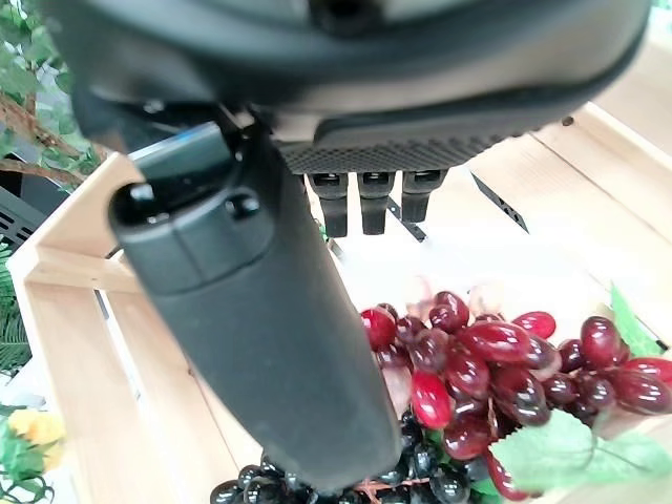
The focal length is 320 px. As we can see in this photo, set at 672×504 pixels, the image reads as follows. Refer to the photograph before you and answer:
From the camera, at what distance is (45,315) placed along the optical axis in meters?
0.236

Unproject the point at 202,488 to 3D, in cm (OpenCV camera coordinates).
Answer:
(-9.5, 16.7, 23.0)

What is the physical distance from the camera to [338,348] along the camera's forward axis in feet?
0.211

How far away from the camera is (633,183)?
0.204 m

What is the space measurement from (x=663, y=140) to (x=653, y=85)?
0.035 m

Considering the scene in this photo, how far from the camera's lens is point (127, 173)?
24.4cm

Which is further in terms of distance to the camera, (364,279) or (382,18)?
(364,279)

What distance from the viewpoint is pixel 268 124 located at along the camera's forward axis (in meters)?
0.054

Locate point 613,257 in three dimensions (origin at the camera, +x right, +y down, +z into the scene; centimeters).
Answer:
(17.9, -0.1, 20.2)

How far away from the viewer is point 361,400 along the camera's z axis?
0.071m

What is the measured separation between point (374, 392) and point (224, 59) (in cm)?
7.1

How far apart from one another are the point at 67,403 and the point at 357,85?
0.891 ft

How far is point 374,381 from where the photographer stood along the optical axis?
0.076 meters

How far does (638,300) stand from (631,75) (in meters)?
0.127

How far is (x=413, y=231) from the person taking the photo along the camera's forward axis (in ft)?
0.852

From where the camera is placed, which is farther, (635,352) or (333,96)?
(635,352)

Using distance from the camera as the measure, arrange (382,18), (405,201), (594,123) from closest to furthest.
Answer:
(382,18), (405,201), (594,123)

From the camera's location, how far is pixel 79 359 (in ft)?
0.770

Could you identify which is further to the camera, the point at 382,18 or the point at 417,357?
the point at 417,357

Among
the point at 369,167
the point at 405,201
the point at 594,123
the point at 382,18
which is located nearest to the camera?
the point at 382,18

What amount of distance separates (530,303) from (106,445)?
0.296 metres

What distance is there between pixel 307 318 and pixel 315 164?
0.125ft

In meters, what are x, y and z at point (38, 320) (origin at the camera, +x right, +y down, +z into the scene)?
(-0.213, 0.045, 0.229)
